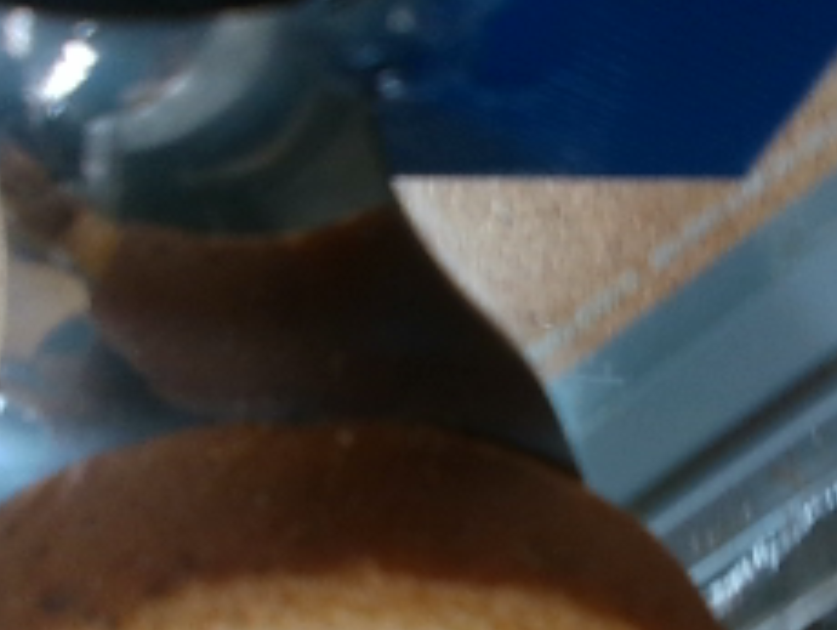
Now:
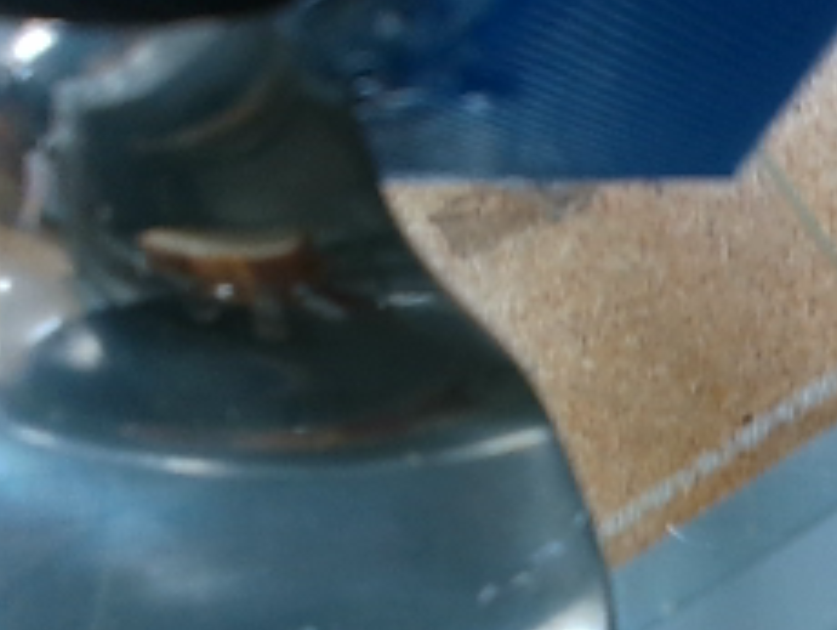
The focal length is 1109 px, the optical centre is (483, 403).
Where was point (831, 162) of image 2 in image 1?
out of view
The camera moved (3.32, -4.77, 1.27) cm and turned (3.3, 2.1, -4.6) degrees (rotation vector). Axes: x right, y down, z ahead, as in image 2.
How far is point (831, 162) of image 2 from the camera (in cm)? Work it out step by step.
In image 1: out of view, so can't triangulate
Depth by eye ≈ 21.2 cm
